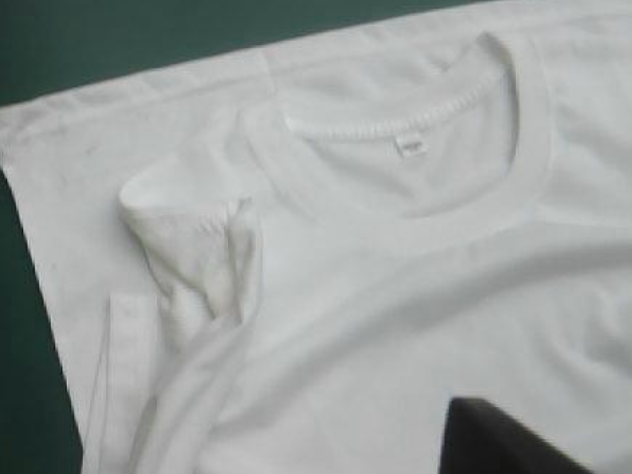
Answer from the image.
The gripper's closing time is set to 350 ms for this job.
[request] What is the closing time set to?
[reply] 350 ms.
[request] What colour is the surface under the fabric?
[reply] Dark green.
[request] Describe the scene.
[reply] A white round-necked shirt lies spread out with some wrinkles and a bunched-up part on the left. Flat white fabric lies beneath it, over a dark green surface. A dark, blurry shape pokes in at the bottom edge.
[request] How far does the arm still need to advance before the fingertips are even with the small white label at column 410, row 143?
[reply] 321 mm
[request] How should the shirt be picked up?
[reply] Pinch a fold of the fabric gently and lift slowly so it doesn't snag or stretch.
